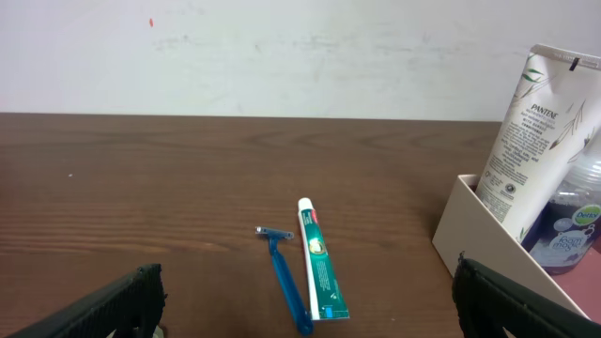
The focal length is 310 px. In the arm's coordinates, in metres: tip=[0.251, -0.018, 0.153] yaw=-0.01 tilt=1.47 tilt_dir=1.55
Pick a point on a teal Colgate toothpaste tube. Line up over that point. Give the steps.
Teal Colgate toothpaste tube: pixel (326, 300)
Spot straight below the gripper: below the picture
Offset right in the picture ≈ 0.033 m
Offset up in the picture ≈ 0.101 m
Picture right, in the arm's axes = (cos(yaw), sin(yaw)) = (cos(-0.01), sin(-0.01)) = (1.000, -0.010)
Picture up, in the arm's axes = (-sin(yaw), cos(yaw)) = (0.010, 1.000)
Move = offset right × picture right + offset up × picture up = 0.033 × (1.000, -0.010) + 0.101 × (0.010, 1.000) = (0.034, 0.101) m
New position = tip + move = (0.251, -0.018) + (0.034, 0.101) = (0.285, 0.083) m
Length of the move = √(0.034² + 0.101²) = 0.107 m
Already lined up (within 0.02 m)? 0.107 ≥ 0.02, so no
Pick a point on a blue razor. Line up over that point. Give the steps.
Blue razor: pixel (301, 317)
Spot straight below the gripper: below the picture
Offset right in the picture ≈ 0.013 m
Offset up in the picture ≈ 0.089 m
Picture right, in the arm's axes = (cos(yaw), sin(yaw)) = (cos(-0.01), sin(-0.01)) = (1.000, -0.010)
Picture up, in the arm's axes = (-sin(yaw), cos(yaw)) = (0.010, 1.000)
Move = offset right × picture right + offset up × picture up = 0.013 × (1.000, -0.010) + 0.089 × (0.010, 1.000) = (0.014, 0.089) m
New position = tip + move = (0.251, -0.018) + (0.014, 0.089) = (0.265, 0.071) m
Length of the move = √(0.014² + 0.089²) = 0.090 m
Already lined up (within 0.02 m)? 0.090 ≥ 0.02, so no
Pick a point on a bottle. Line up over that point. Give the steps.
Bottle: pixel (564, 233)
Spot straight below the gripper: below the picture
Offset right in the picture ≈ 0.245 m
Offset up in the picture ≈ 0.137 m
Picture right, in the arm's axes = (cos(yaw), sin(yaw)) = (cos(-0.01), sin(-0.01)) = (1.000, -0.010)
Picture up, in the arm's axes = (-sin(yaw), cos(yaw)) = (0.010, 1.000)
Move = offset right × picture right + offset up × picture up = 0.245 × (1.000, -0.010) + 0.137 × (0.010, 1.000) = (0.246, 0.135) m
New position = tip + move = (0.251, -0.018) + (0.246, 0.135) = (0.497, 0.117) m
Length of the move = √(0.246² + 0.135²) = 0.281 m
Already lined up (within 0.02 m)? 0.281 ≥ 0.02, so no
